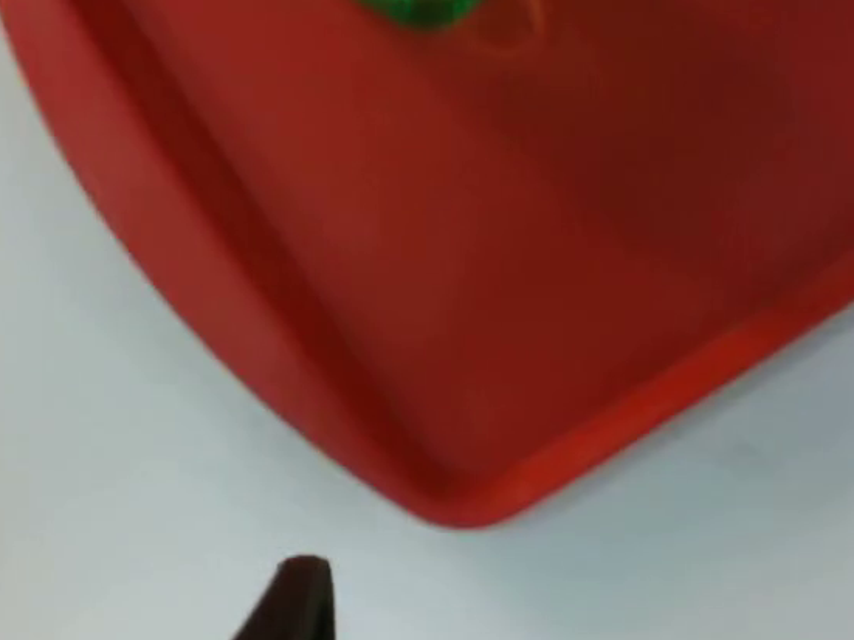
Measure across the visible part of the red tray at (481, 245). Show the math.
True span ≈ 13.5 cm
Edges: (430, 34), (430, 518)
Apparent span = 518 - 34 = 484 px
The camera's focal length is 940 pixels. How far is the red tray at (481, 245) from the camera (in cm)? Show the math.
Depth = focal length * true span / apparent span = 940 * 13.5 / 484 = 26.2 cm
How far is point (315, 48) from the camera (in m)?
0.268
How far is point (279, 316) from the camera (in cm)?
25.2
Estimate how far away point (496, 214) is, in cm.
26.4
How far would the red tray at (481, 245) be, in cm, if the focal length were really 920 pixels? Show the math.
Depth = focal length * true span / apparent span = 920 * 13.5 / 484 = 25.7 cm
